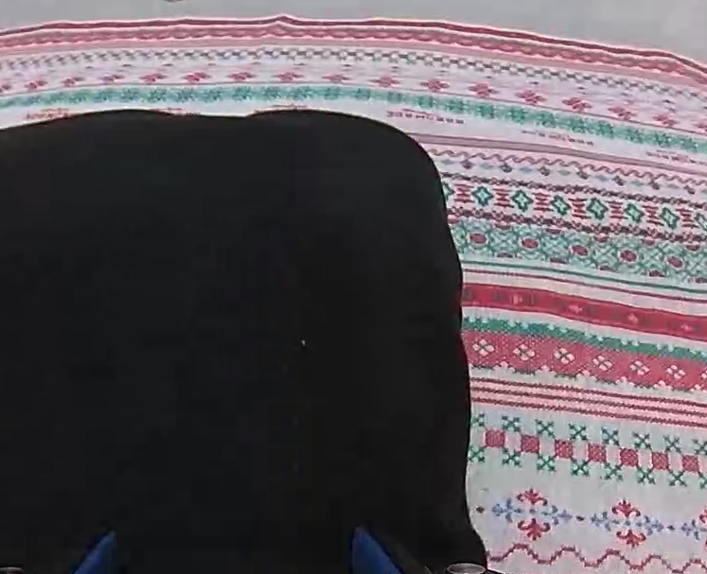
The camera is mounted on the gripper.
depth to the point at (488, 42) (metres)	0.37
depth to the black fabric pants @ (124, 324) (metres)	0.16
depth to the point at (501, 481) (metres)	0.16
